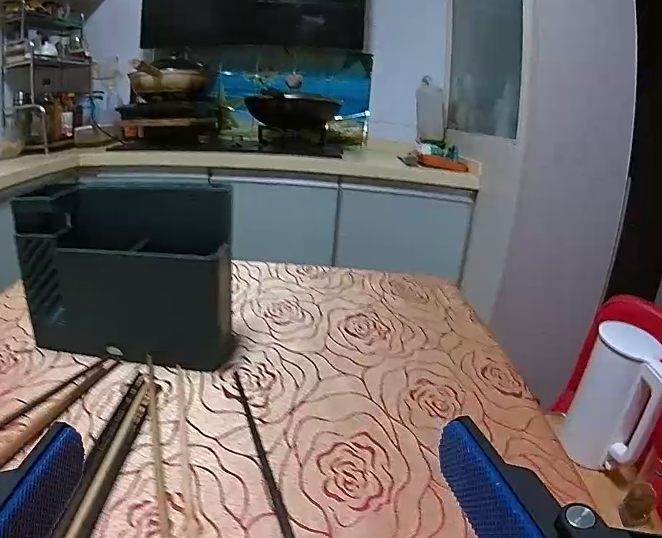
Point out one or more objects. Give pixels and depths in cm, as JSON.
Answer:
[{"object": "dark grey utensil holder", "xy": [130, 278], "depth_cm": 36.1}, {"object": "chopsticks", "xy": [162, 493], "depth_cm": 24.9}, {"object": "table", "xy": [410, 350], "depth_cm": 47.6}, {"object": "white kettle", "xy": [618, 393], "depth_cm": 58.2}]

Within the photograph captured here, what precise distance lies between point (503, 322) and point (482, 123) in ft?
1.918

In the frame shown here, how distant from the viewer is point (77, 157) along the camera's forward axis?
117.4cm

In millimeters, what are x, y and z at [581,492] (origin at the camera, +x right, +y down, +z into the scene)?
(210, 170, 281)

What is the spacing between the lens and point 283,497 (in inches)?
10.50

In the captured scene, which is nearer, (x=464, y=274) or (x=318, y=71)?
(x=464, y=274)

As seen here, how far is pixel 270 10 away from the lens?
1425 mm

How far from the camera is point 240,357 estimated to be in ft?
1.404

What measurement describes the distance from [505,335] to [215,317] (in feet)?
2.837

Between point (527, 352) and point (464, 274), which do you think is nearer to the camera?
point (527, 352)

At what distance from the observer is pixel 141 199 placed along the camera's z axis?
14.97 inches

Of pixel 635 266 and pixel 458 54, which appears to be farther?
pixel 458 54

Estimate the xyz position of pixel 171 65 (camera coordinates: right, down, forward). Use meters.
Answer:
(-0.506, -0.698, 1.306)

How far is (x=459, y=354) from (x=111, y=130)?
1526 millimetres

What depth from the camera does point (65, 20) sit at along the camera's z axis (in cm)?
132.3

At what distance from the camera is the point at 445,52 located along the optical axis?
1571 mm

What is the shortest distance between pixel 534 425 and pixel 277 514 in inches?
9.90

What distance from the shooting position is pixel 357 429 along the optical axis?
34.5 cm
